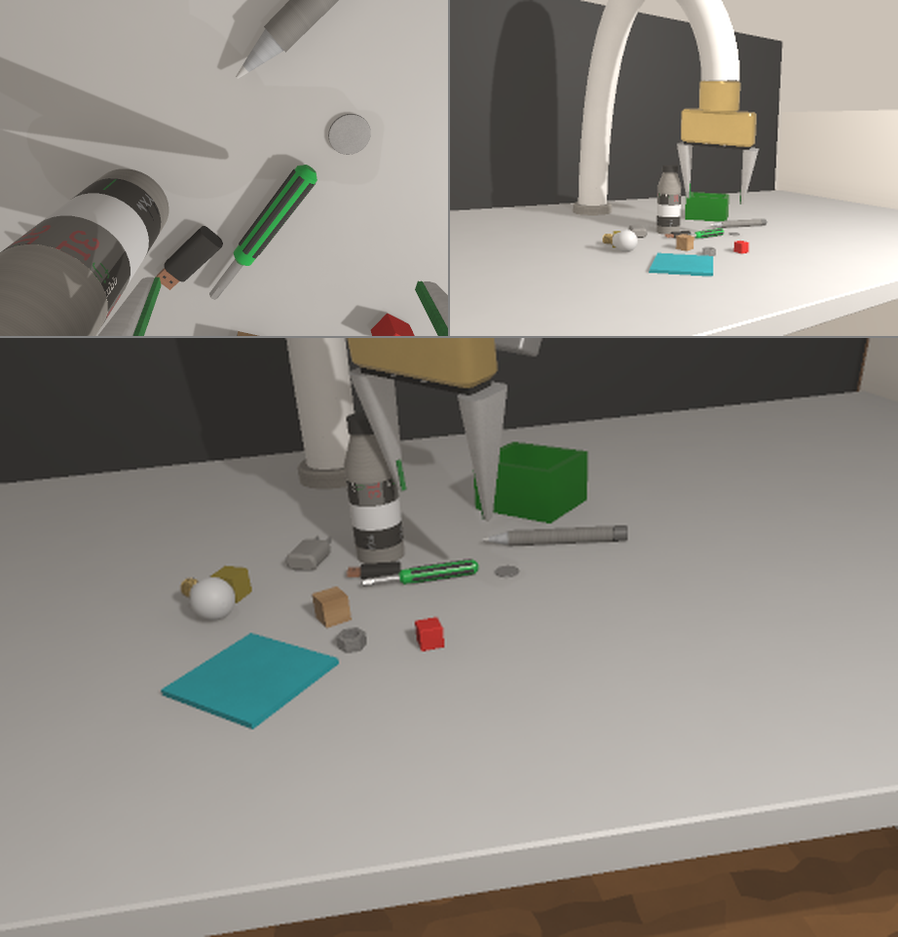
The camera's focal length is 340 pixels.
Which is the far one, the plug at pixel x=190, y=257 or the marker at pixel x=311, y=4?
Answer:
The plug
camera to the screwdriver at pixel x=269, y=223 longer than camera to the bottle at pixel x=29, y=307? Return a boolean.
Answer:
True
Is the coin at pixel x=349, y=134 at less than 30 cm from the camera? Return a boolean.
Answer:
True
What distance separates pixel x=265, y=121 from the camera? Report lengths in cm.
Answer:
17.4 cm
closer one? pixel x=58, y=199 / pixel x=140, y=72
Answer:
Pixel x=140, y=72
